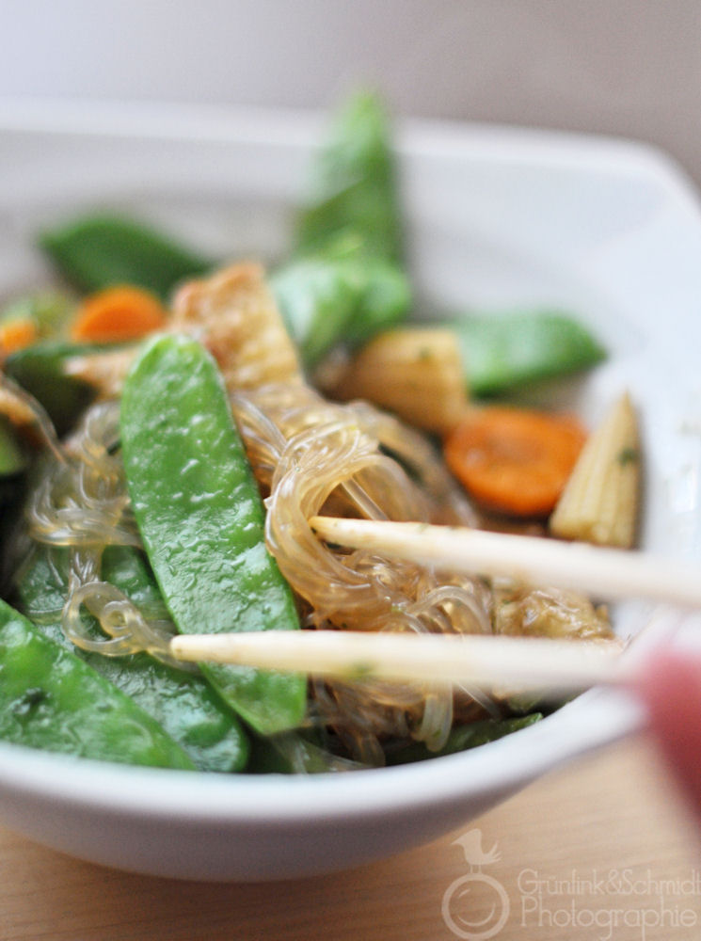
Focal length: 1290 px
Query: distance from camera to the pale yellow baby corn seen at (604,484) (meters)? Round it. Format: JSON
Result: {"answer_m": 0.26}
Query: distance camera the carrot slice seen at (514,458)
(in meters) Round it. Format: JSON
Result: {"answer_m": 0.29}
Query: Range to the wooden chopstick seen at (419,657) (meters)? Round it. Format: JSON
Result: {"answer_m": 0.19}
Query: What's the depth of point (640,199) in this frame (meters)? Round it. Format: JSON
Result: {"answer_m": 0.30}
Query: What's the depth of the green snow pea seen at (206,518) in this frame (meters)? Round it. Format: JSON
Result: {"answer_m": 0.22}
